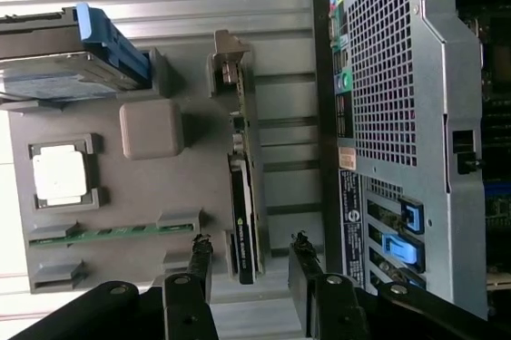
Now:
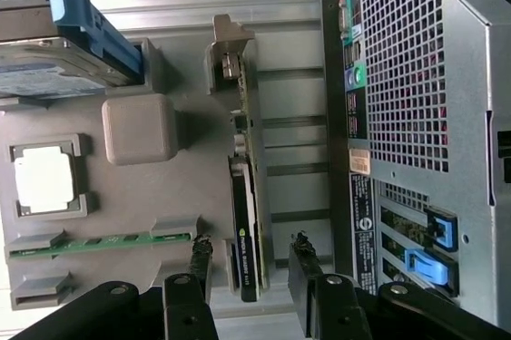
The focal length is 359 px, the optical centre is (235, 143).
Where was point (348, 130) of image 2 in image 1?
[337, 129]
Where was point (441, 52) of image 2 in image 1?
[410, 63]
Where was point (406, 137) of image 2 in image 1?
[384, 136]
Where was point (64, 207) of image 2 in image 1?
[78, 200]
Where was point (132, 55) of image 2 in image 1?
[142, 63]
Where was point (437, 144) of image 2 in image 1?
[407, 142]
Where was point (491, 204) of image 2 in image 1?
[447, 192]
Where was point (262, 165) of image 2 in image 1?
[259, 162]
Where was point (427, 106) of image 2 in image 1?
[401, 109]
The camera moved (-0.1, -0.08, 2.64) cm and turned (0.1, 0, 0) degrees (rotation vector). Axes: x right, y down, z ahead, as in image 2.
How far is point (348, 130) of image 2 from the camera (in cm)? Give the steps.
In image 1: (337, 129)
Lens distortion: small
Corrected for the turn = (337, 129) rotated by (-0.1, 0, 0) degrees = (337, 130)
Parallax in x = 337 - 348 = -11 px
Pixels from centre = 337 - 235 = 102 px
Depth = (focal length * move right - pixels from centre * move ahead) / parallax = (359 * (-0.1) - 102 * 2.64) / (-11) = (-35.9 - 269.28) / (-11) = -305.18 / (-11) = 27.7 cm
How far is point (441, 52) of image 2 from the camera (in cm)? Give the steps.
In image 1: (410, 63)
Lens distortion: small
Corrected for the turn = (410, 63) rotated by (-0.1, 0, 0) degrees = (410, 64)
Parallax in x = 410 - 441 = -31 px
Pixels from centre = 410 - 235 = 175 px
Depth = (focal length * move right - pixels from centre * move ahead) / parallax = (359 * (-0.1) - 175 * 2.64) / (-31) = (-35.9 - 462) / (-31) = -497.9 / (-31) = 16.1 cm
